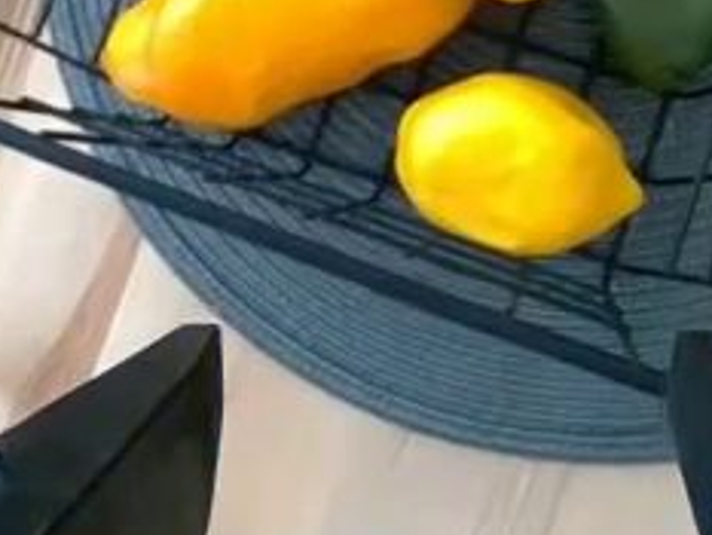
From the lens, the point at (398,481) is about 312 millimetres away.
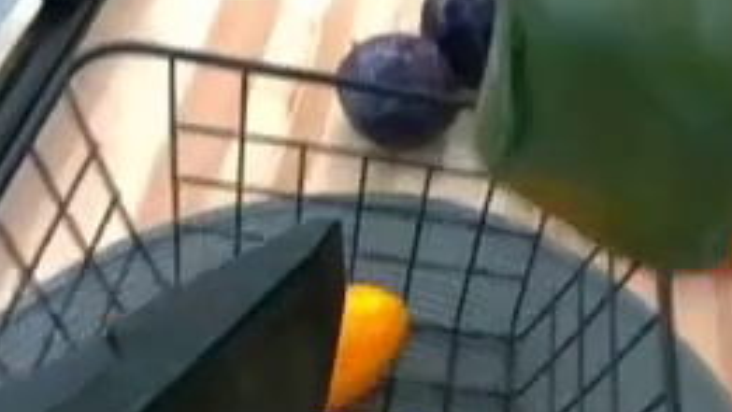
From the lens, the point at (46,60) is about 508 millimetres away.
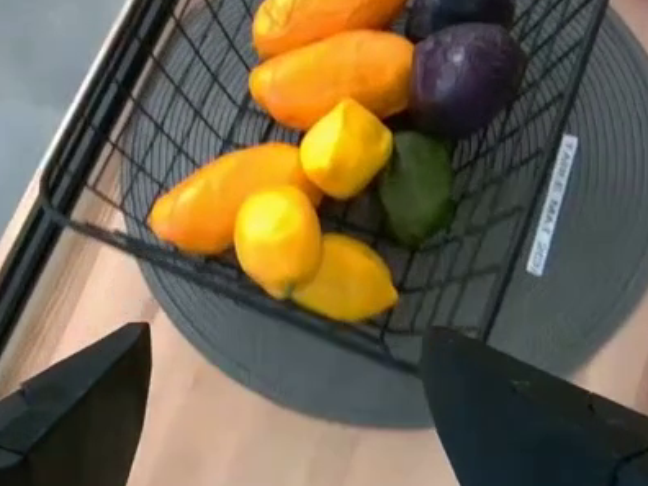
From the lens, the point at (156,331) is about 349 millimetres away.
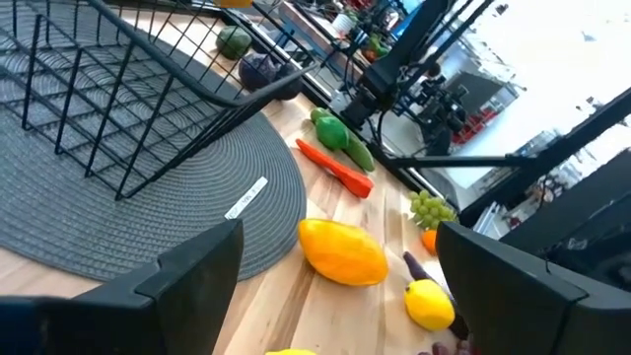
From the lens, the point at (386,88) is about 689 millimetres away.
